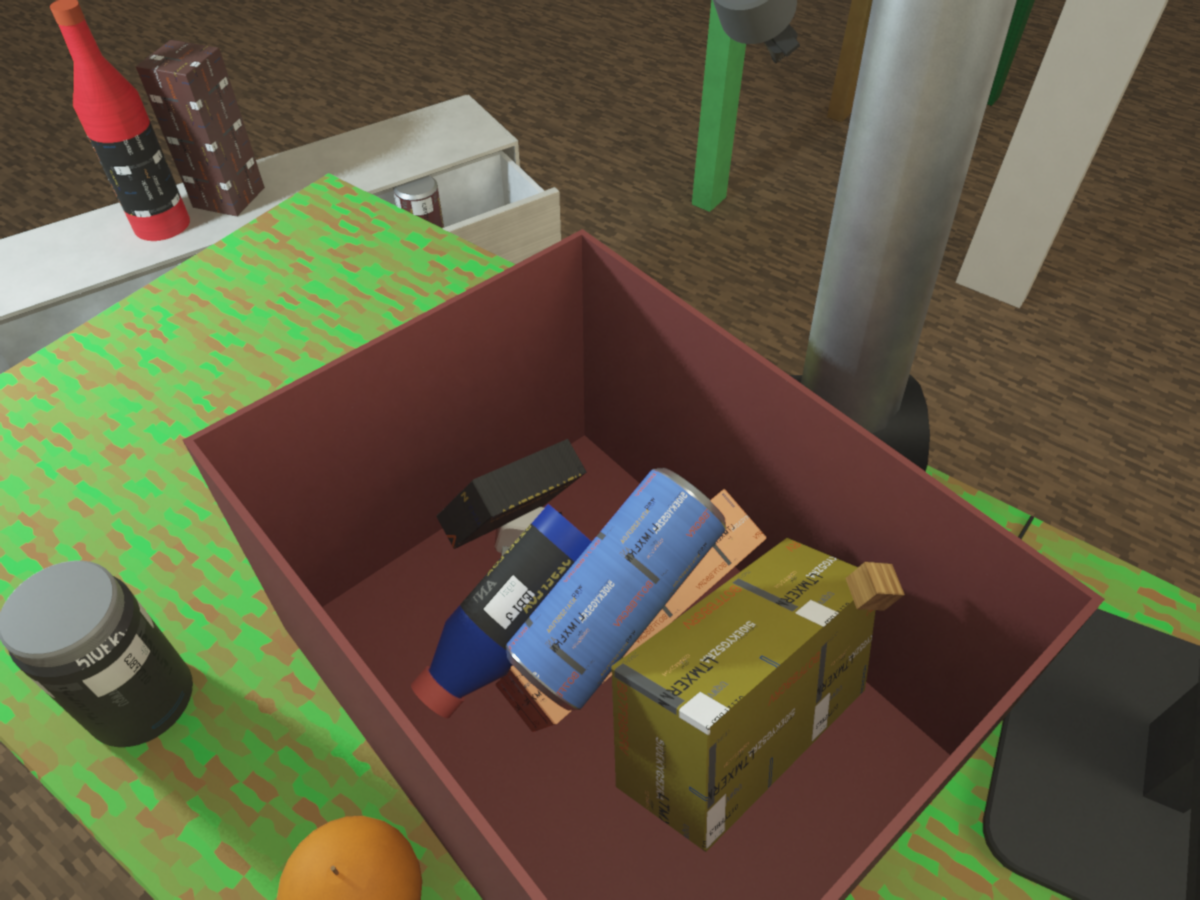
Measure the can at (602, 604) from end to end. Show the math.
Actual size: about 13.2 cm
Opposite edges: (535, 686), (697, 490)
Size in pixels = sqrt((697 - 535)^2 + (686 - 490)^2) = 254 px
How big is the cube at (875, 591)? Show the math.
Actual size: about 3.0 cm
Opposite edges: (864, 562), (883, 609)
Size in pixels = sqrt((883 - 864)^2 + (609 - 562)^2) = 51 px
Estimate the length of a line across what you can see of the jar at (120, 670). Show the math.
Actual size: about 14.0 cm
Opposite edges: (24, 582), (175, 721)
Size in pixels = sqrt((175 - 24)^2 + (721 - 582)^2) = 205 px
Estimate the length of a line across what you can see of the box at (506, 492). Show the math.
Actual size: about 10.8 cm
Opposite edges: (441, 525), (578, 458)
Size in pixels = sqrt((578 - 441)^2 + (525 - 458)^2) = 153 px
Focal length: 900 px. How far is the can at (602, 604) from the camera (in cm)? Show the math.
Distance from the camera = focal length * actual size / size in pixels = 900 * 13.2 / 254 = 46.8 cm
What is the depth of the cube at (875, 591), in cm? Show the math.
Distance from the camera = focal length * actual size / size in pixels = 900 * 3.0 / 51 = 52.9 cm
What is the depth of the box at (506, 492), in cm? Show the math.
Distance from the camera = focal length * actual size / size in pixels = 900 * 10.8 / 153 = 63.5 cm
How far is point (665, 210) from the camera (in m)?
2.42
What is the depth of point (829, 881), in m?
0.56
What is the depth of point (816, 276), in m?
2.24
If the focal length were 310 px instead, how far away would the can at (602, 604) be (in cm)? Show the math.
Distance from the camera = focal length * actual size / size in pixels = 310 * 13.2 / 254 = 16.1 cm
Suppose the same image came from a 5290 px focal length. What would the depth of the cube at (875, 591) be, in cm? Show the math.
Distance from the camera = focal length * actual size / size in pixels = 5290 * 3.0 / 51 = 311.2 cm
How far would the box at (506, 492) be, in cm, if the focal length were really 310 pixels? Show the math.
Distance from the camera = focal length * actual size / size in pixels = 310 * 10.8 / 153 = 21.9 cm
